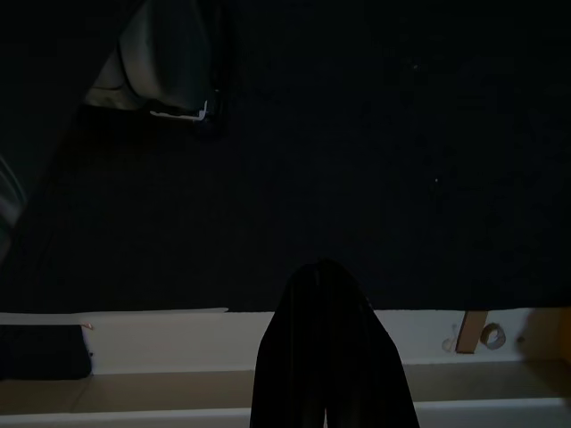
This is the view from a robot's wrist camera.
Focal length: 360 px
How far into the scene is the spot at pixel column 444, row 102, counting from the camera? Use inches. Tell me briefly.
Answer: 22.3 inches from the camera.
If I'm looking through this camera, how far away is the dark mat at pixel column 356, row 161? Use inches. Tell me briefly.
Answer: Roughly 23.3 inches from the viewpoint.
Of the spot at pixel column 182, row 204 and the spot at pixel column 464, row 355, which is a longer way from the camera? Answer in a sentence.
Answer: The spot at pixel column 464, row 355, it's more distant.
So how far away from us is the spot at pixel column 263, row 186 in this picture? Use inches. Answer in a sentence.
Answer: That's 23.7 inches.
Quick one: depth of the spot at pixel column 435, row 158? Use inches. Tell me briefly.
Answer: Close to 23.4 inches.
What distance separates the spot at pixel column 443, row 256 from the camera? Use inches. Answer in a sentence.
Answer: The depth is 25.8 inches.
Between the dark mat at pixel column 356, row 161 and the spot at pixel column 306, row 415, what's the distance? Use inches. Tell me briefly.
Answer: Just about 21.6 inches.
